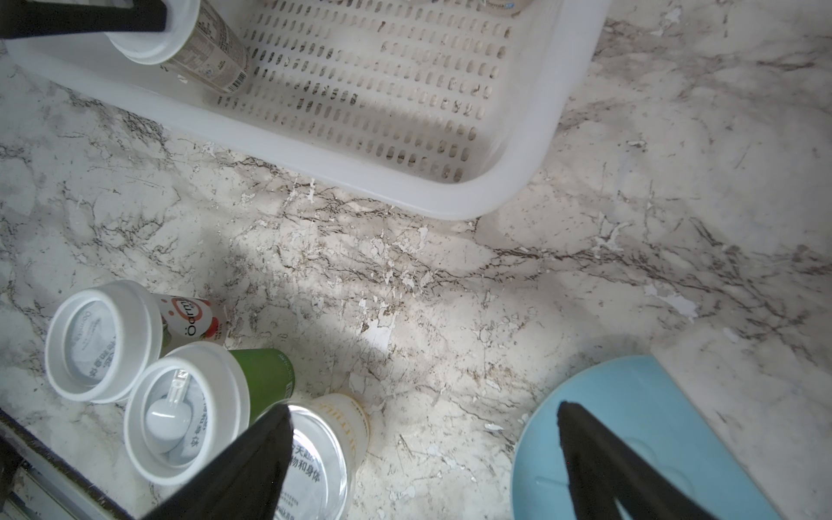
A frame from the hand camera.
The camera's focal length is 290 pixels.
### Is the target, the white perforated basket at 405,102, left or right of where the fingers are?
Left

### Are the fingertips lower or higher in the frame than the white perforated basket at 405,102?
Lower

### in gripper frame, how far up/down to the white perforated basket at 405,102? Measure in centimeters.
Up: 8.8 cm

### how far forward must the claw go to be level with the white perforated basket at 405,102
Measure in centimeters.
20.2 cm

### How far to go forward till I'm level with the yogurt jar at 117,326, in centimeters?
7.5 cm

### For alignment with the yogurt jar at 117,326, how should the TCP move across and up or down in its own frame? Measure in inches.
Left: 7.1 in, down: 0.9 in

